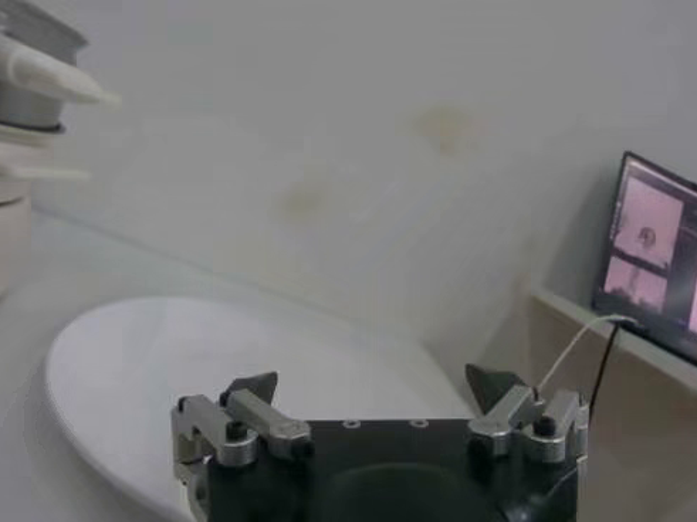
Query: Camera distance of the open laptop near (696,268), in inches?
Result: 29.1 inches
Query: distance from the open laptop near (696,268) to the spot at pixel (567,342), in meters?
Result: 0.236 meters
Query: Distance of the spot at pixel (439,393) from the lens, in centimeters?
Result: 58.4 centimeters
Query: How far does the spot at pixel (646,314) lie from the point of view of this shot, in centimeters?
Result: 69.9 centimeters
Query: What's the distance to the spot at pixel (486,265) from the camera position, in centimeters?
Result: 76.4 centimeters
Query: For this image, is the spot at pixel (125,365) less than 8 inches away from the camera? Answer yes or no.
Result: no
